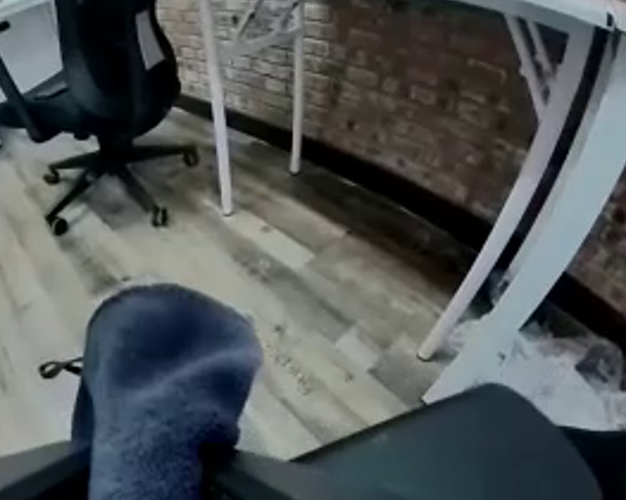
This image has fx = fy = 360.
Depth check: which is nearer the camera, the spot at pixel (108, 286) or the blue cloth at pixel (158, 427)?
blue cloth at pixel (158, 427)
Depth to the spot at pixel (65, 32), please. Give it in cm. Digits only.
64.8
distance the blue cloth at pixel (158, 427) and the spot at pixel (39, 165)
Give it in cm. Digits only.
181.4
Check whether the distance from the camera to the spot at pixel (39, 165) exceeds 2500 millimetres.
Nope.
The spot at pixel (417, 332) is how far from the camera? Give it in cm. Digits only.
94.6
